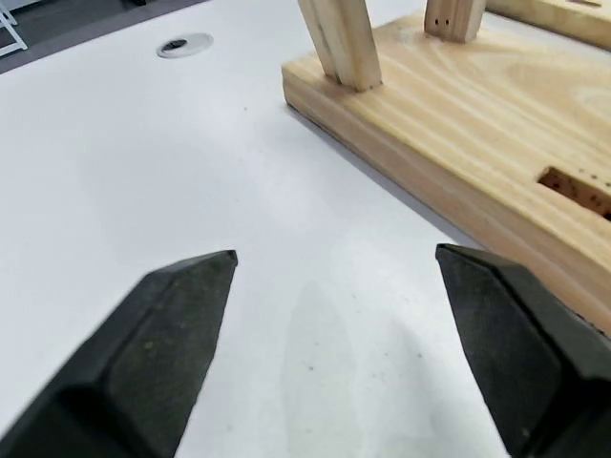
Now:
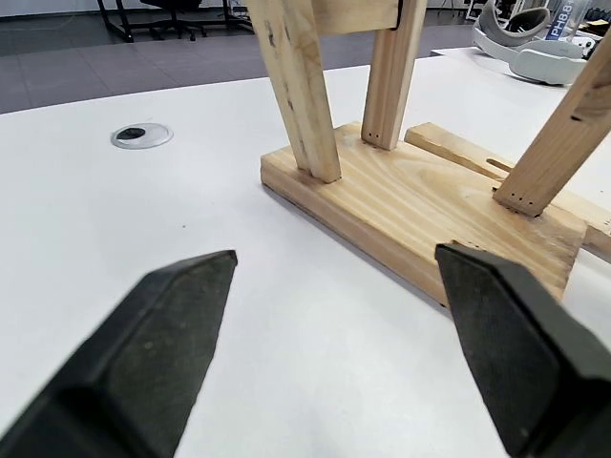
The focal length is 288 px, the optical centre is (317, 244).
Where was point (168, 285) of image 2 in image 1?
on the gripper
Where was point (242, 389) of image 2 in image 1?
[346, 226]
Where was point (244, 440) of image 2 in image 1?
[359, 262]
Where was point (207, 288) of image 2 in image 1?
on the gripper
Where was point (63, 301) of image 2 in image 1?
[162, 176]
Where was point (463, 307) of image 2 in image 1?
on the gripper
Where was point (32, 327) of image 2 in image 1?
[142, 197]
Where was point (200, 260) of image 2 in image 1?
on the gripper
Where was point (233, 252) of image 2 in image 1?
on the gripper
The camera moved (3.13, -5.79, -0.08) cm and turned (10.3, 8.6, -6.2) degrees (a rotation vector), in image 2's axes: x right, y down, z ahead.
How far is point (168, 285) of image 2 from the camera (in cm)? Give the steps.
Same point in image 1: it moves with the camera, so can't triangulate
Estimated depth ≈ 6.4 cm
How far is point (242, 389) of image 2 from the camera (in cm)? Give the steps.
Same point in image 1: (346, 226)
Lens distortion: small
With the camera's turn undone = (346, 226) rotated by (-10.3, -8.6, 6.2) degrees = (302, 279)
Shift in y = 279 - 389 = -110 px
Pixels from centre = 279 - 244 = 35 px
Depth = (focal length * move down - pixels from centre * move ahead) / shift = (288 * (-5.79) - 35 * (-0.08)) / (-110) = (-1667.52 - (-2.8)) / (-110) = -1664.72 / (-110) = 15.1 cm
